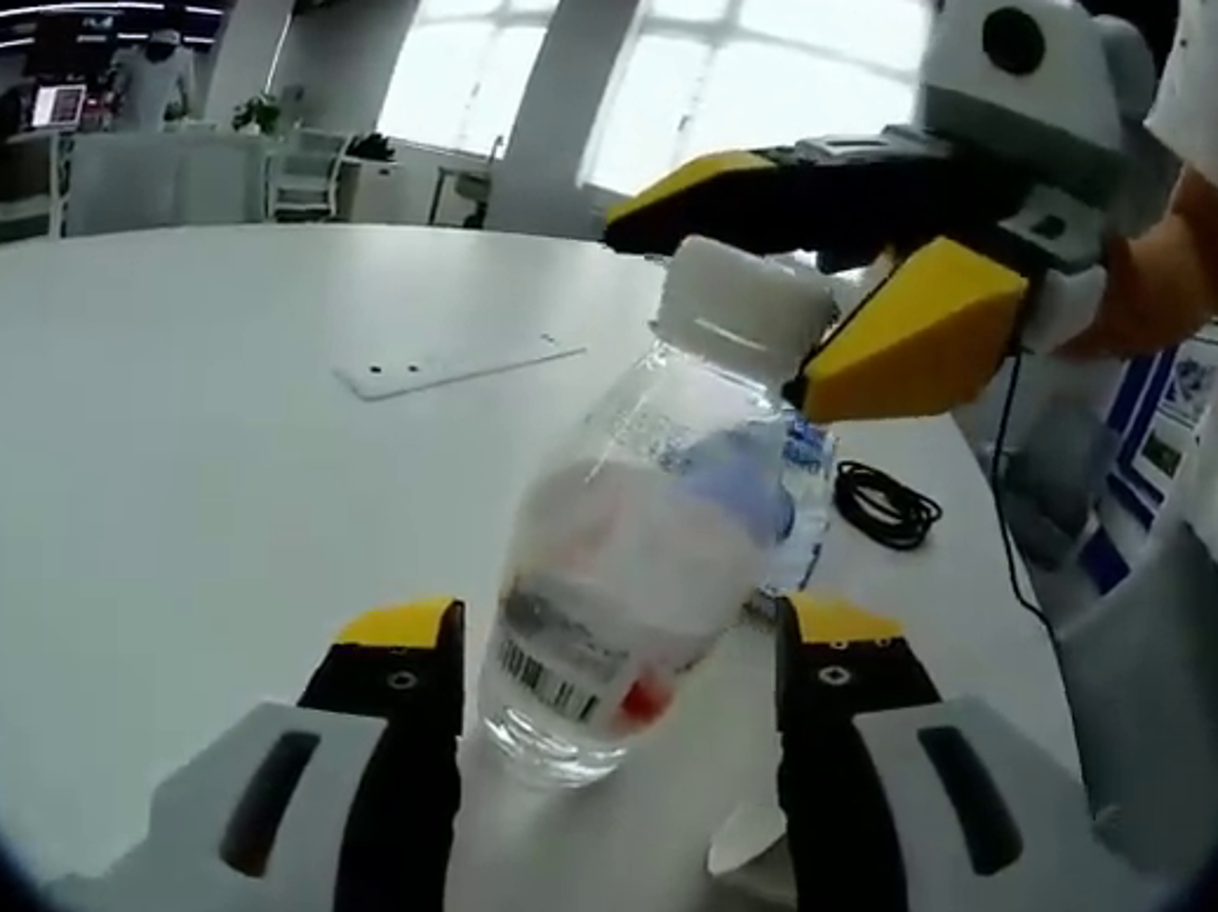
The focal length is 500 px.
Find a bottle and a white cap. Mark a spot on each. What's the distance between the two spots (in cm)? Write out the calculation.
Bottle: pixel (657, 513), depth ≈ 8.5 cm
White cap: pixel (739, 309), depth ≈ 8.0 cm
Offset across the image ≈ 3.8 cm
Depth offset = 8.5 - 8.0 = 0.5 cm
Straight-line distance = √(offset across the image² + depth offset²) = √(3.8² + 0.5²) = 3.8 cm
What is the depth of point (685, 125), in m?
2.518
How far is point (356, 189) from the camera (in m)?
2.694
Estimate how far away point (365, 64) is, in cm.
367.3
